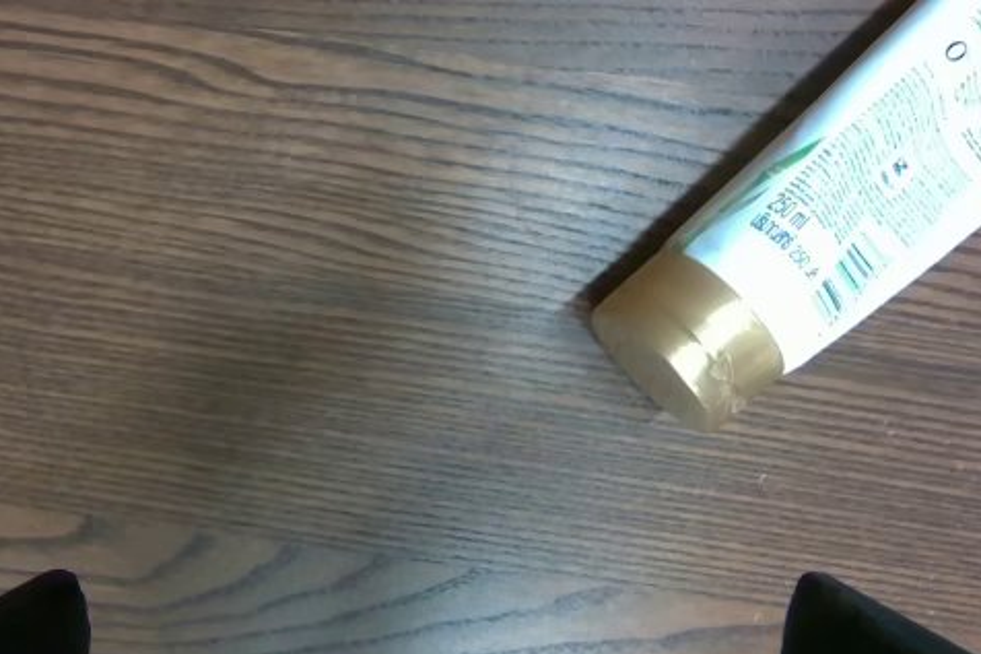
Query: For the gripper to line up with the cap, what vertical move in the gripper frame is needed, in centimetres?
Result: 0.5 up
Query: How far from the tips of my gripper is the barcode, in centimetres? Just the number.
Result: 15.1
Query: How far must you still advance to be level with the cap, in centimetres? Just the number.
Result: 8.7
